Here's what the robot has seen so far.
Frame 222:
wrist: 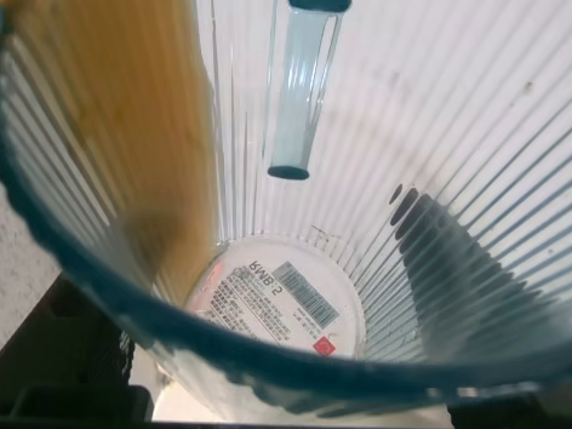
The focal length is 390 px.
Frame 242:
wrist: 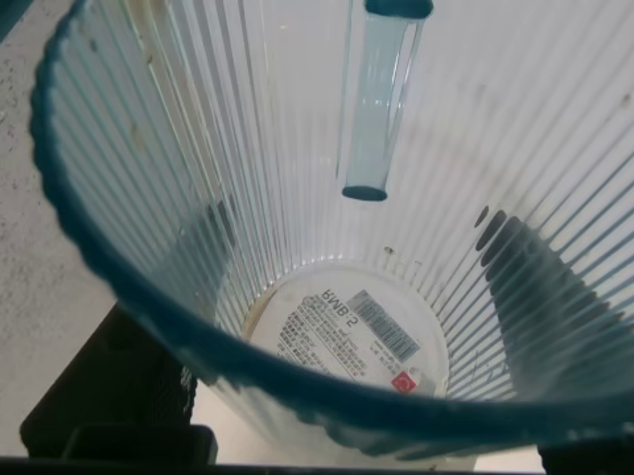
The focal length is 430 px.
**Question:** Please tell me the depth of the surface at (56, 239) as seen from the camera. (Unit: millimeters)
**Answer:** 359 millimeters

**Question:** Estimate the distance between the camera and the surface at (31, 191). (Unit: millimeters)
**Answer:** 297 millimeters

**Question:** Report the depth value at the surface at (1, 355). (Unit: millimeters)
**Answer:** 376 millimeters

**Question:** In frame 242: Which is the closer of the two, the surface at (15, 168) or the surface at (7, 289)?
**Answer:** The surface at (15, 168)

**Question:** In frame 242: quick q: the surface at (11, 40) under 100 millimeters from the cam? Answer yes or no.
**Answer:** No

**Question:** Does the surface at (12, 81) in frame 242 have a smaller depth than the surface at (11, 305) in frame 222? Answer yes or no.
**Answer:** Yes

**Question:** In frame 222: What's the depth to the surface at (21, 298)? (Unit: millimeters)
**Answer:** 304 millimeters

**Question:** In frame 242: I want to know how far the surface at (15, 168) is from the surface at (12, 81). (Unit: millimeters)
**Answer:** 61 millimeters

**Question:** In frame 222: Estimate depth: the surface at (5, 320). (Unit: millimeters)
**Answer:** 294 millimeters

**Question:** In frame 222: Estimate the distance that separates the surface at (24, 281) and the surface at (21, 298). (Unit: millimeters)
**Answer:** 17 millimeters

